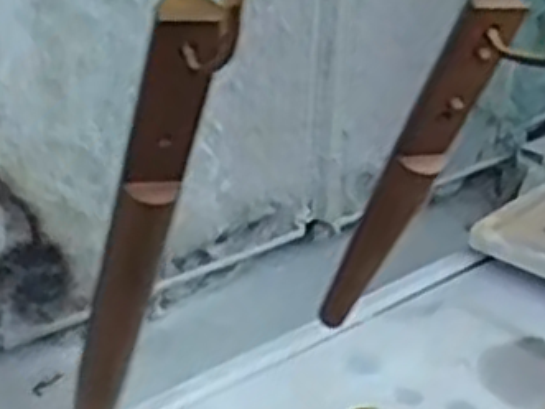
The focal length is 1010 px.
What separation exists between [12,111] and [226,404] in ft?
2.50

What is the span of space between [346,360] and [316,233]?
0.84 metres

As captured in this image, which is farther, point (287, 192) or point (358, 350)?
point (287, 192)

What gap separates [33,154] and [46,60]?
208mm

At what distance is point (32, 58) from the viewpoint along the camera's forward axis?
213.3 centimetres

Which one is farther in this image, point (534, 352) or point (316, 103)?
point (316, 103)

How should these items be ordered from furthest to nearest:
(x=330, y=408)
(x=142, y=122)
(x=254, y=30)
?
(x=254, y=30) > (x=330, y=408) > (x=142, y=122)

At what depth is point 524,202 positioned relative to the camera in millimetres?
2540

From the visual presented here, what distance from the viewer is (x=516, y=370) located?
6.766 feet

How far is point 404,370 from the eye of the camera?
206.2 cm

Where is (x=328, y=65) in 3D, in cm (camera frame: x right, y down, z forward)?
(14.9, -37.1, 268.5)

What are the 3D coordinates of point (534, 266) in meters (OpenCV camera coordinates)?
(0.607, 0.143, 2.327)

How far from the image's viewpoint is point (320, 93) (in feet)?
8.88

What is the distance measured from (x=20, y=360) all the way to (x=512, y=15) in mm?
2063

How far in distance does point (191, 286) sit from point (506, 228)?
871mm

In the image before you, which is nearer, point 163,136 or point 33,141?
point 163,136

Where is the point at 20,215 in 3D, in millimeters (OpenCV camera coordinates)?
(-554, 24, 2216)

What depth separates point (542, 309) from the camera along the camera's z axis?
219.7 centimetres

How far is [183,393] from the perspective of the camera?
199.2 cm

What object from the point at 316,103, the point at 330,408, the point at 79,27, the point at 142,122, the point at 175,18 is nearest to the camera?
the point at 175,18

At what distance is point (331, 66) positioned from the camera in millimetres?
2691

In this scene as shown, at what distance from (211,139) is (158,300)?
490 mm

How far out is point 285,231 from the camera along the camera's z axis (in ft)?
9.34
